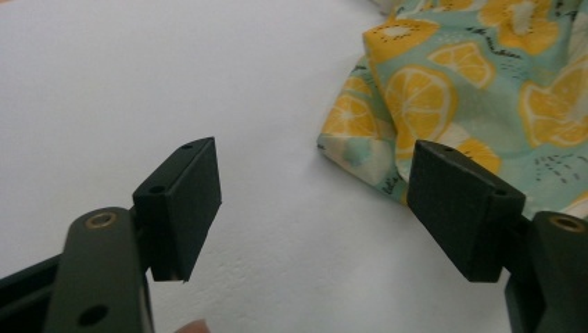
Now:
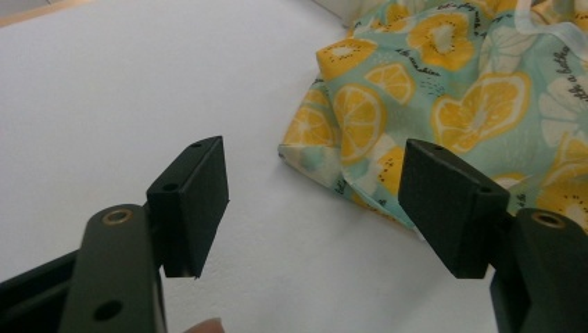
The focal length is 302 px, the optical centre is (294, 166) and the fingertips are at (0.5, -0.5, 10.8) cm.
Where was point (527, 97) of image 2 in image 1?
out of view
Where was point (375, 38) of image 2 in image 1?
[433, 17]
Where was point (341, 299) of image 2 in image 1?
[392, 315]
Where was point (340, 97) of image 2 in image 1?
[397, 81]
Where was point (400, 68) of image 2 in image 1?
[474, 48]
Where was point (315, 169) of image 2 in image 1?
[361, 164]
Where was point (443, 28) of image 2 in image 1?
[524, 4]
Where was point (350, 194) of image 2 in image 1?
[399, 195]
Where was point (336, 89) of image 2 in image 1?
[391, 72]
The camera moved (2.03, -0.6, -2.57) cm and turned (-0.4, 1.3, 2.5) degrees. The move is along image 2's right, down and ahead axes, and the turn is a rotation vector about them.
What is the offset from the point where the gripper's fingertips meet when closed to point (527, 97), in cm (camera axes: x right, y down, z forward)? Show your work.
Same point in image 1: out of view, so can't triangulate
Depth: about 15.8 cm
Right of the camera: about 12.4 cm
Down from the camera: about -3.7 cm
From the fingertips = (right, down, depth) - fingertips = (12.4, -3.7, 15.8) - (0.5, -0.5, 10.8) = (11.9, -3.2, 5.0) cm
Between the fingers? no
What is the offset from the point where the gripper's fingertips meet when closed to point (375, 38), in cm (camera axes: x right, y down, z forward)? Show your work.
Same point in image 1: (433, 17)
Lens distortion: small
With the camera's turn undone = (433, 17) rotated by (0.4, -1.3, -2.5) degrees = (419, 10)
Shift in x = 419 - 375 = 44 px
Pixels from centre = 419 - 294 = 125 px
Depth = (focal length * move right - pixels from centre * move ahead) / shift = (302 * 2.03 - 125 * (-2.57)) / 44 = (613.06 - (-321.25)) / 44 = 934.31 / 44 = 21.2 cm
Right of the camera = (x - centre x) * depth / focal length = (375 - 294) * 21.2 / 302 = 5.7 cm
Down from the camera = (y - centre y) * depth / focal length = (38 - 166) * 21.2 / 302 = -9.0 cm
From the fingertips = (right, down, depth) - fingertips = (5.7, -9.0, 21.2) - (0.5, -0.5, 10.8) = (5.2, -8.5, 10.4) cm
Between the fingers? no
